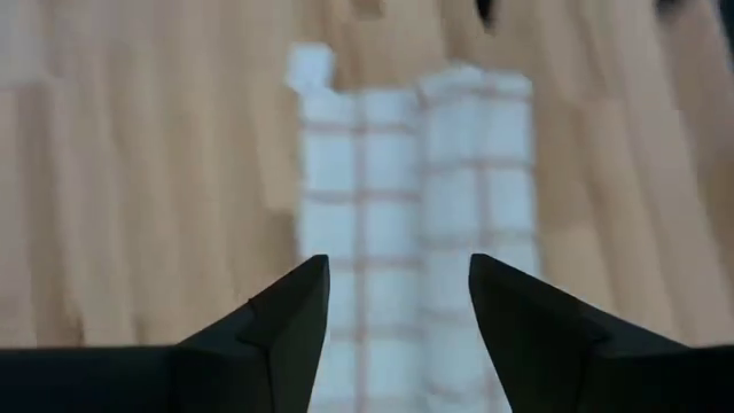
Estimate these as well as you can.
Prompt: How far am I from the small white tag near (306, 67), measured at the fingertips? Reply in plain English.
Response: Straight-line range from the fingertips to the small white tag near (306, 67): 10.5 inches.

